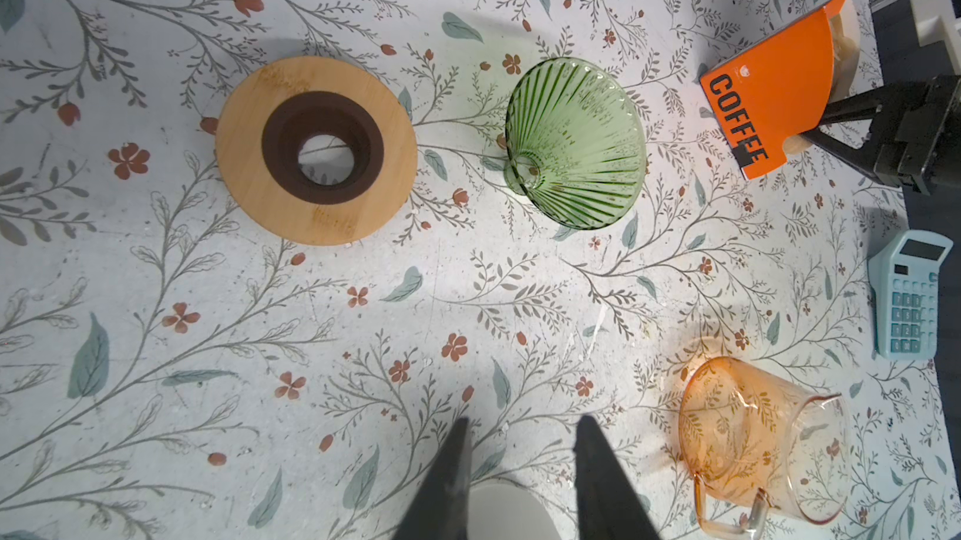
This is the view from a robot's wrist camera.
Along the approach direction, how far must the gripper still advance to reach the pitcher at (763, 440) in inches? Answer in a sentence. For the fingertips to be even with the pitcher at (763, 440), the arm must advance 5.1 inches.
In this picture, the pitcher at (763, 440) is left of the gripper or right? Answer in a sentence. In this image, the pitcher at (763, 440) sits on the gripper's right.
